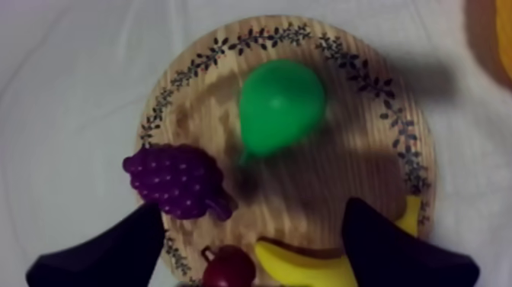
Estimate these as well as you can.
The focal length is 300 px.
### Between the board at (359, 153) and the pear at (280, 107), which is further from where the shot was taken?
board

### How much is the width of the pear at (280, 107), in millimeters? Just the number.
63

